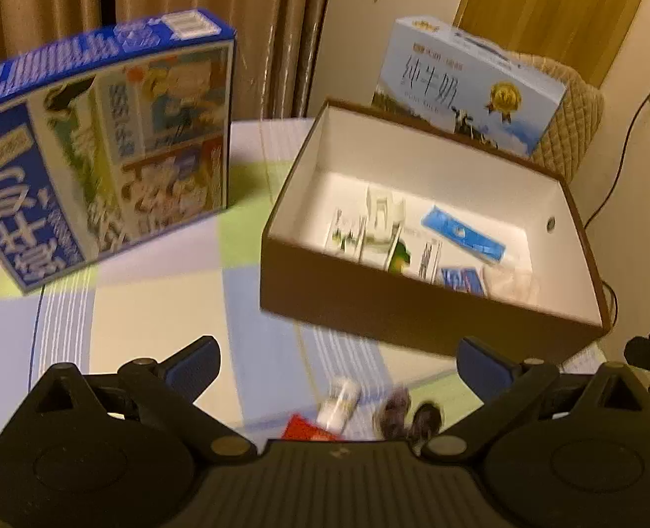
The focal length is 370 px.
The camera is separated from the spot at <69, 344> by 30 centimeters.
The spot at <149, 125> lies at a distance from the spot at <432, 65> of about 40 centimeters.
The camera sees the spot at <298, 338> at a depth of 36 centimeters.
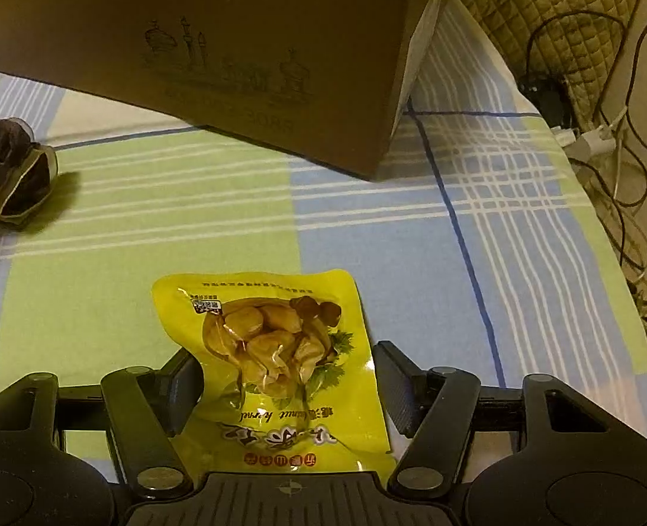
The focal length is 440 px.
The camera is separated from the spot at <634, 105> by 60 centimeters.
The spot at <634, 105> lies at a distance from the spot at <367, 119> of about 71 centimeters.
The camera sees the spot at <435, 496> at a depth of 6 centimeters.
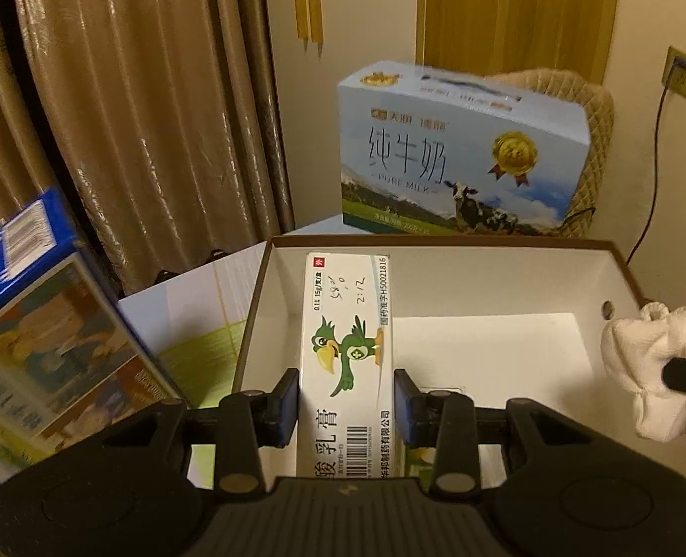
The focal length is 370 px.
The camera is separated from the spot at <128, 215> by 113 centimeters.
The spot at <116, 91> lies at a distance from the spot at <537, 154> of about 109 centimeters.
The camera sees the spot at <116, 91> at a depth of 84 centimeters.
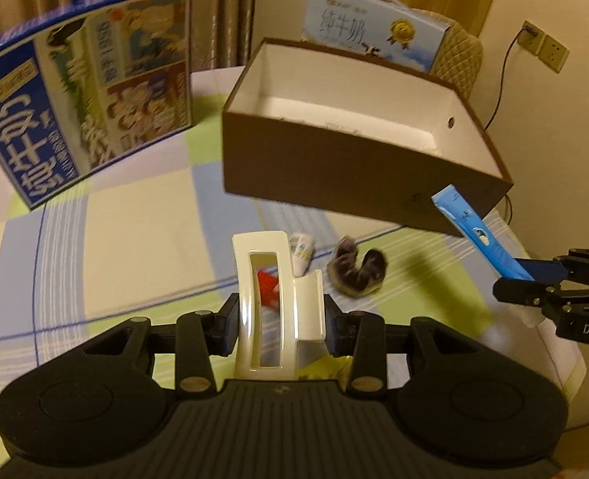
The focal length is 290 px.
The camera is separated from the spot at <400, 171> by 28 centimeters.
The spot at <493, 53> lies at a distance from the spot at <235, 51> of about 109 centimeters.
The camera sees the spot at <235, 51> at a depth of 116 centimeters.
